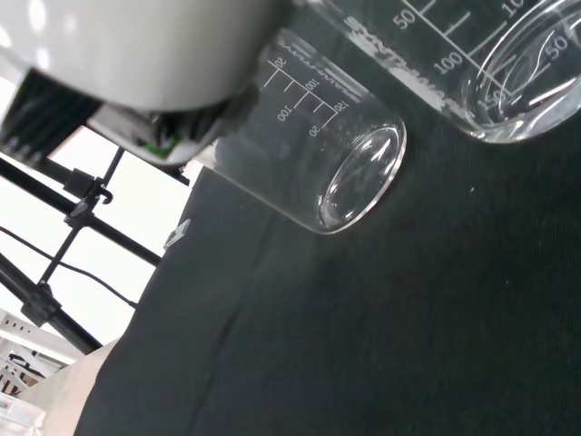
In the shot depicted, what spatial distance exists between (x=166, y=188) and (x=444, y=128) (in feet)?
7.57

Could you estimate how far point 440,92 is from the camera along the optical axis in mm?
157

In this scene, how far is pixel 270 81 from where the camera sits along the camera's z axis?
0.25m

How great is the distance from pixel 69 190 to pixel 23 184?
0.13 m

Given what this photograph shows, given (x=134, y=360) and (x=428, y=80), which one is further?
(x=134, y=360)

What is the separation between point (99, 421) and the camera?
391 mm

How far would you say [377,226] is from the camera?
207mm

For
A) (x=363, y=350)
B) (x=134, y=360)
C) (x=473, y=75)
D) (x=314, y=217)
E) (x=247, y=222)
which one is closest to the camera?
(x=473, y=75)

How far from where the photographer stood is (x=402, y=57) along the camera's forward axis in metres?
0.15

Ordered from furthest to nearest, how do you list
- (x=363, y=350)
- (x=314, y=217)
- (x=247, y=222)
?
(x=247, y=222) → (x=314, y=217) → (x=363, y=350)

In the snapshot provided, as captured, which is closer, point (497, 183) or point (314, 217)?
point (497, 183)

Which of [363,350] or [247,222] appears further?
[247,222]

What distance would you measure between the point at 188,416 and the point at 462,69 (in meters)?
0.20

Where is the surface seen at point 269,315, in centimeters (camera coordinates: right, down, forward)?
(-1.1, 4.3, 24.6)

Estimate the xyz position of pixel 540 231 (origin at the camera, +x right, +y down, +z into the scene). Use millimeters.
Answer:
(61, 3, 138)

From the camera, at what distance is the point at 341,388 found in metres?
0.17

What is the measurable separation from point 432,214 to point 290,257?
9.4 cm

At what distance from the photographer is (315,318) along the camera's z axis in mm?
210

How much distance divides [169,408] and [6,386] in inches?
120.07

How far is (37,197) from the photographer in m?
0.83

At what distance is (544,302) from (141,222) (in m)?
2.21

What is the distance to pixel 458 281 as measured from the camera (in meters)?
0.15

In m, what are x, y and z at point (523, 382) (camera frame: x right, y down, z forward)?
(0.049, 0.035, 0.120)
